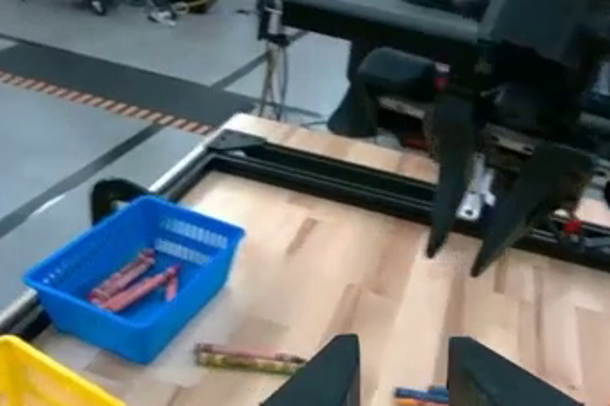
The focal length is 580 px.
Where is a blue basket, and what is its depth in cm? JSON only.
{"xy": [194, 240], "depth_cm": 54.3}
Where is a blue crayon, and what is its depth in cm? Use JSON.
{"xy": [406, 394], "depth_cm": 46.2}
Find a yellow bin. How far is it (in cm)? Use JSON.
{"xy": [7, 398], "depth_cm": 39.1}
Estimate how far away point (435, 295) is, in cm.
58.2
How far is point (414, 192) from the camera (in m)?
0.72
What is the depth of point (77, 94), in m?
2.80
